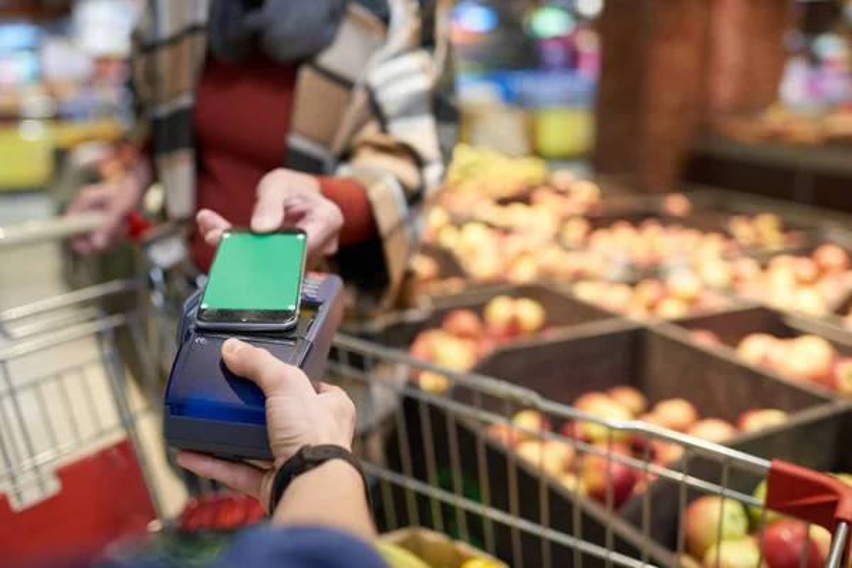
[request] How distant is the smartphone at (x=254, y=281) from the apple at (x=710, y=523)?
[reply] 67.8 cm
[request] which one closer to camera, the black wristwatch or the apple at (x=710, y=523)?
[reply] The black wristwatch
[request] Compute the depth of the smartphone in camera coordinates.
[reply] 95.6 cm
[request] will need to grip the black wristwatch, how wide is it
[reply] 5.9 cm
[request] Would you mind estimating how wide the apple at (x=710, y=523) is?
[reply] 7.6 cm
